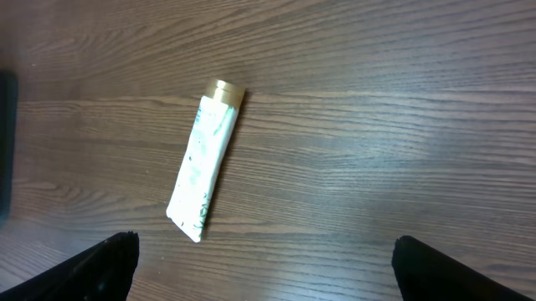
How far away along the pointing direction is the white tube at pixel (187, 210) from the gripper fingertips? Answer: 9.2in.
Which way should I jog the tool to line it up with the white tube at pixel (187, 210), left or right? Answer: Left.
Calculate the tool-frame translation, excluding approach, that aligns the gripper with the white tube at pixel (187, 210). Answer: 4.3in to the left, 6.3in down.
